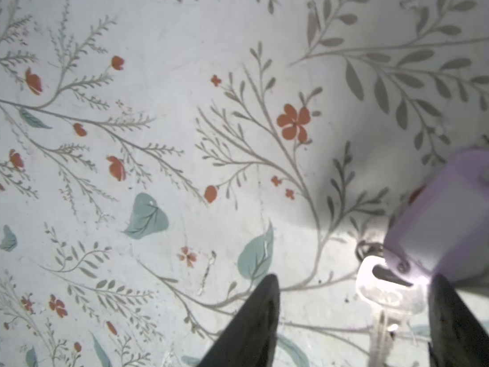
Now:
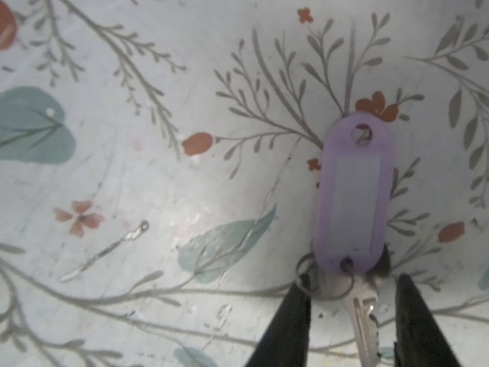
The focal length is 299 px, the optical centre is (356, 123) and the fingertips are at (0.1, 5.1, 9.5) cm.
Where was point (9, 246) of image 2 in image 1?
[172, 279]
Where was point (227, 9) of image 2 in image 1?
[181, 103]
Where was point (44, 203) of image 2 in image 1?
[172, 252]
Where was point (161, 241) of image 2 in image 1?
[225, 261]
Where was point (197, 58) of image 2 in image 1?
[184, 142]
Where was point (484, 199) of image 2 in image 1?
[438, 153]
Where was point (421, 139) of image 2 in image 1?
[340, 124]
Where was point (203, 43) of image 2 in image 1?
[182, 131]
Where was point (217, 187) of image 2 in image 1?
[233, 218]
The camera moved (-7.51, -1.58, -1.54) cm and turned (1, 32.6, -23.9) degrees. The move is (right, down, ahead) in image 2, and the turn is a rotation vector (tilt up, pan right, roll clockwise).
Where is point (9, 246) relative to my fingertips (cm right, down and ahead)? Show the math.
Same point in image 1: (172, 279)
Lens distortion: small
Corrected for the turn = (172, 279) rotated by (-1, -32.6, 23.9) degrees = (-424, 216)
Disparity in x = -424 - 9 = -433 px
Pixels from centre = -424 - 356 = -780 px
Depth = (focal length × move right - pixels from centre × move ahead) / disparity = (299 × (-7.51) - (-780) × (-1.54)) / (-433) = (-2245.49 - 1201.2) / (-433) = -3446.69 / (-433) = 8.0 cm
Right of the camera ≈ -9.3 cm
Down from the camera ≈ 3.1 cm
From the fingertips = (right, down, depth) - fingertips = (-9.3, 3.1, 8.0) - (0.1, 5.1, 9.5) = (-9.4, -2.0, -1.5) cm
Between the fingers? no
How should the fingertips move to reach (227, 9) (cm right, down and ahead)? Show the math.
Same point in image 1: (181, 103)
Lens distortion: small
Corrected for the turn = (181, 103) rotated by (-1, -32.6, 23.9) degrees = (-159, -87)
Disparity in x = -159 - 227 = -386 px
Pixels from centre = -159 - 356 = -515 px
Depth = (focal length × move right - pixels from centre × move ahead) / disparity = (299 × (-7.51) - (-515) × (-1.54)) / (-386) = (-2245.49 - 793.1) / (-386) = -3038.59 / (-386) = 7.9 cm
Right of the camera ≈ -3.4 cm
Down from the camera ≈ -2.8 cm
From the fingertips = (right, down, depth) - fingertips = (-3.4, -2.8, 7.9) - (0.1, 5.1, 9.5) = (-3.5, -7.9, -1.6) cm
Between the fingers? no
